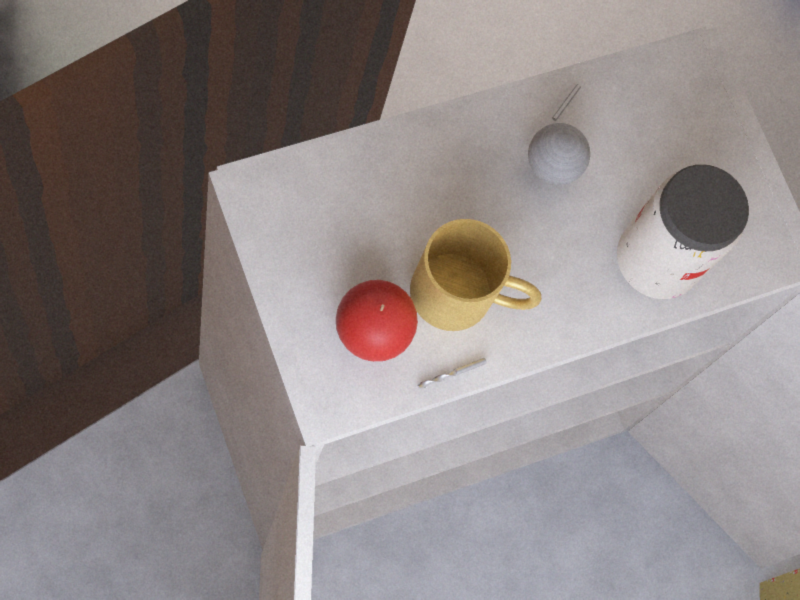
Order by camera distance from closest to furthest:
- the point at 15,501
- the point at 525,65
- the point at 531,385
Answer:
the point at 531,385 → the point at 15,501 → the point at 525,65

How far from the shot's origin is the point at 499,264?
1339 mm

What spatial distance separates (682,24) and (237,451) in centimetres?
176.9

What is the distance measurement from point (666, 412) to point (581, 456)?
16.6cm

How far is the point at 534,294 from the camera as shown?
1322 millimetres

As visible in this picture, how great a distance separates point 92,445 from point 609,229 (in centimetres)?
82.4

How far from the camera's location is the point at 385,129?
1.424 meters

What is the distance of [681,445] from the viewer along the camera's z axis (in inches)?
76.70

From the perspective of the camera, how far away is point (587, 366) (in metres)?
1.606

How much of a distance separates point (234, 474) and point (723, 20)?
1.783 meters

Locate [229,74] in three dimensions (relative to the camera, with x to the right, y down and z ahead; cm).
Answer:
(-23.0, -30.4, 207.8)

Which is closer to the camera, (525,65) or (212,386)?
(212,386)

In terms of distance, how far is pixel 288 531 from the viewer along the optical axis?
141.2cm

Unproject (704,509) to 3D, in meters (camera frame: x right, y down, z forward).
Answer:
(0.401, 0.276, 2.031)

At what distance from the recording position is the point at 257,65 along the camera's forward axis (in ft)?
6.928

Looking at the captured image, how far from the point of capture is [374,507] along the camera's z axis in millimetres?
1960

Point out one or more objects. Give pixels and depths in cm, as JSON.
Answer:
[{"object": "jar", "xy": [683, 231], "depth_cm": 128.0}, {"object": "mug", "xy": [466, 274], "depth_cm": 138.8}]

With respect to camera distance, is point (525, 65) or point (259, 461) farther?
point (525, 65)
